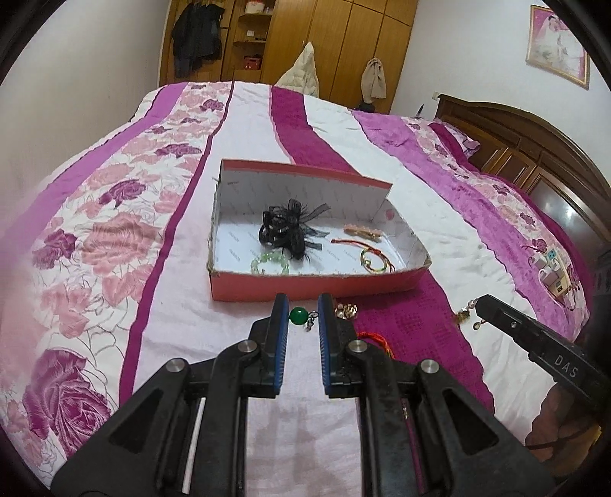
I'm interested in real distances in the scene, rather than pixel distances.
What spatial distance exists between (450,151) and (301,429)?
1646 millimetres

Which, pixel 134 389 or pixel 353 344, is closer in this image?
pixel 353 344

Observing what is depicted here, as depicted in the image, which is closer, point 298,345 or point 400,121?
point 298,345

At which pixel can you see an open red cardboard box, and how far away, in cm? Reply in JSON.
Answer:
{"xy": [316, 285], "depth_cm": 23.2}

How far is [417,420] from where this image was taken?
0.155 ft

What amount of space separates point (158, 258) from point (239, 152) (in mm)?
376

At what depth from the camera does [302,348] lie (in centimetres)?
20.7

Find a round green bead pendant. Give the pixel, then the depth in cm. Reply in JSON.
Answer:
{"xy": [298, 316], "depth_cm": 11.4}

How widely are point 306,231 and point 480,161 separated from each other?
59.72 inches

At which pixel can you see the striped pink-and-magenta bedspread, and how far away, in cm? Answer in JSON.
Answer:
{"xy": [114, 244], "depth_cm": 24.0}

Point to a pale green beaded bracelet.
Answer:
(267, 262)

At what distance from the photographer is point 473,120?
4.109 feet

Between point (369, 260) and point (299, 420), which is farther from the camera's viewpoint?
point (369, 260)

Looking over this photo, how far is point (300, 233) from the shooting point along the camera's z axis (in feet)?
0.945

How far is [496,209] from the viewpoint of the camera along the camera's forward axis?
2.345 ft

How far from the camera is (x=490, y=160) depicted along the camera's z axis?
3.528 feet

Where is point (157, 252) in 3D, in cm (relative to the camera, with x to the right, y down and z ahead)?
(-18.0, 1.1, 25.5)

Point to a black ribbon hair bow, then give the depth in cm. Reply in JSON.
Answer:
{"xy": [288, 229], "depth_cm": 28.9}

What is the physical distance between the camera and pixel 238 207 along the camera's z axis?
339 millimetres

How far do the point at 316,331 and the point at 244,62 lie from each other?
2.977 metres

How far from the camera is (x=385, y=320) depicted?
25.2 centimetres

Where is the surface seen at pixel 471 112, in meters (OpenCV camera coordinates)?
(1.328, -1.022, 1.257)
